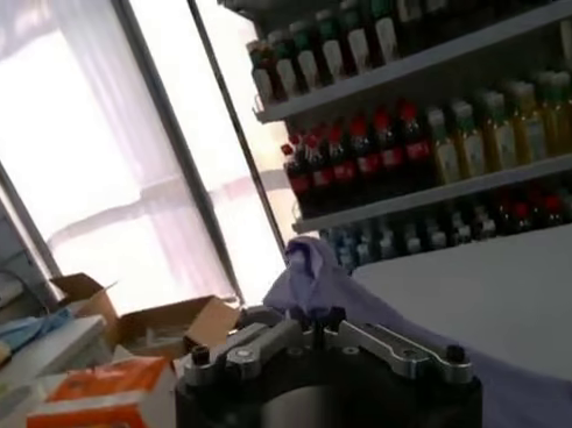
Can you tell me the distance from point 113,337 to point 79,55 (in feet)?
5.039

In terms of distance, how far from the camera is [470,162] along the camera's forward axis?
1032 mm

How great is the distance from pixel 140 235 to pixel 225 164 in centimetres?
69.9

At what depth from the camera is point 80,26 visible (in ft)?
5.936

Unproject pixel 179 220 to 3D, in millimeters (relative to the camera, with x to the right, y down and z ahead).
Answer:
(-575, 35, 2091)

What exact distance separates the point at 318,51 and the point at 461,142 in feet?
1.530

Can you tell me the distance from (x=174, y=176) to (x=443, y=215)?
1.346 meters

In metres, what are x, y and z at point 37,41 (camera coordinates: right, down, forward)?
(-1.210, -0.842, 1.882)

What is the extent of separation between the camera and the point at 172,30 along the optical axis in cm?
172.6

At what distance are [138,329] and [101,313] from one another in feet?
0.889

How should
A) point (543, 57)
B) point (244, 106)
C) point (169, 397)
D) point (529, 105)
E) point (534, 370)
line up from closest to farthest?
point (534, 370) → point (169, 397) → point (529, 105) → point (543, 57) → point (244, 106)

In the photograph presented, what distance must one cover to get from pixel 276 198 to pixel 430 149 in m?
0.829

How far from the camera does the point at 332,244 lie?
140.1 cm

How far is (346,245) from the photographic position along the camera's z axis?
4.319 feet

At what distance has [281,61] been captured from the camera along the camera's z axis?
1083mm

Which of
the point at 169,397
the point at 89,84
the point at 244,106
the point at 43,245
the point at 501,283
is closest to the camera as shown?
the point at 169,397

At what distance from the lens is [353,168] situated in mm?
1121

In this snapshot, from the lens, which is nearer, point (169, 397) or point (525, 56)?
point (169, 397)

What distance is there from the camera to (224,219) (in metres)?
2.029

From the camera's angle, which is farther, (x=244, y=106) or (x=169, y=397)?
(x=244, y=106)

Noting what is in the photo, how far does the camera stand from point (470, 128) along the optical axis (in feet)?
3.325

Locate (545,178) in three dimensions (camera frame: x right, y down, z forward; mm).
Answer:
(806, -110, 1160)

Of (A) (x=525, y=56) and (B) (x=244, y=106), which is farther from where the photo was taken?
(B) (x=244, y=106)
